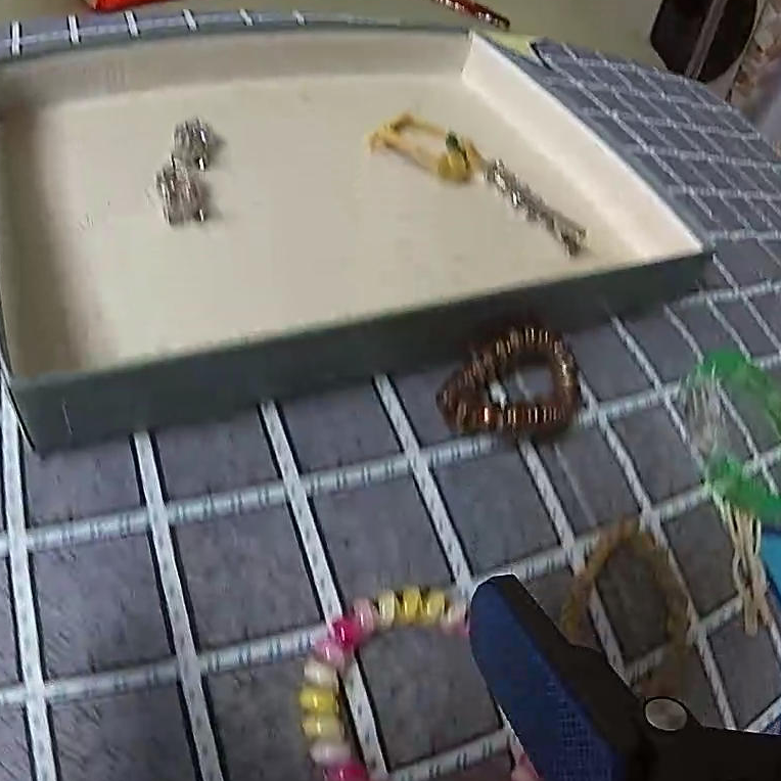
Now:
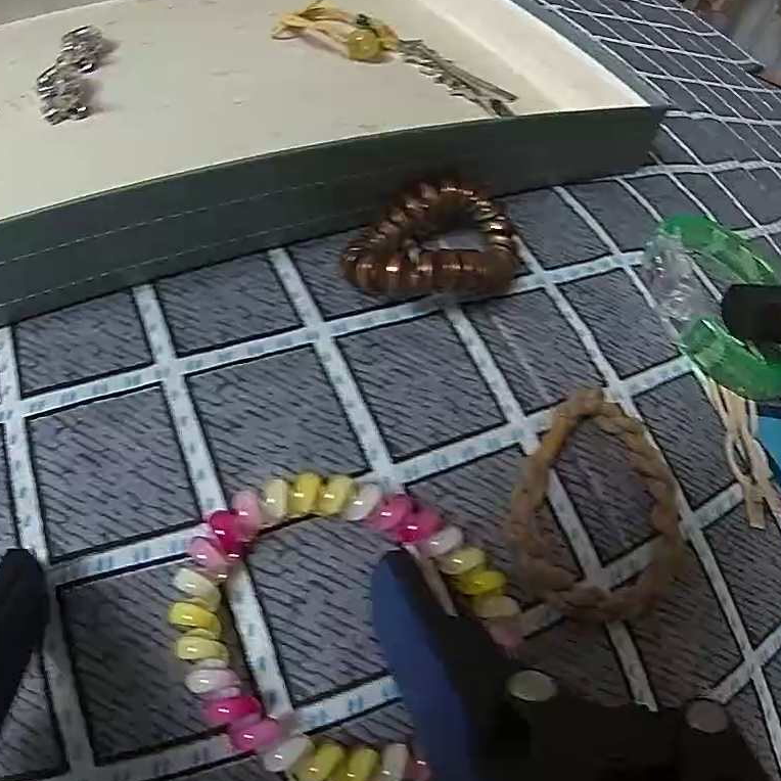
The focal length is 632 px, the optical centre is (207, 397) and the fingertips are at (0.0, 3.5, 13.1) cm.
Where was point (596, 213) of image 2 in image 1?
[645, 347]
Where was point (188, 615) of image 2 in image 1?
[313, 699]
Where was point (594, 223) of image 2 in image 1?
[643, 358]
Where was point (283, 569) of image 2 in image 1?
[385, 662]
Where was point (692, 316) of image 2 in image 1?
[717, 450]
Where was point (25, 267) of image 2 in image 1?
[169, 387]
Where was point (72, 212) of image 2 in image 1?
[228, 352]
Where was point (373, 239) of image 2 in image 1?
[466, 380]
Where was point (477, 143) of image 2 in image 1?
[556, 293]
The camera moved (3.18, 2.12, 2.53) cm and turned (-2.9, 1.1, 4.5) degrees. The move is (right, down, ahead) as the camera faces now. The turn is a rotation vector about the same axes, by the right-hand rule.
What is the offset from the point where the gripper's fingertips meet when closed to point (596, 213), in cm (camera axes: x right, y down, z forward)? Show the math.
Match in image 1: (645, 347)
Lens distortion: too large to triangulate
Depth by eye ~ 19.1 cm
Right of the camera ~ 14.1 cm
Down from the camera ~ -6.7 cm
Offset = (right, down, depth) - fingertips = (14.1, -6.7, 19.1) - (0.0, 3.5, 13.1) = (14.1, -10.2, 6.0) cm
Between the fingers? no
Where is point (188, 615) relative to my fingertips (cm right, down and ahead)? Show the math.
Match in image 1: (313, 699)
Lens distortion: too large to triangulate
Depth by eye ~ 11.5 cm
Right of the camera ~ -0.4 cm
Down from the camera ~ 4.2 cm
Offset = (right, down, depth) - fingertips = (-0.4, 4.2, 11.5) - (0.0, 3.5, 13.1) = (-0.4, 0.7, -1.6) cm
Between the fingers? yes
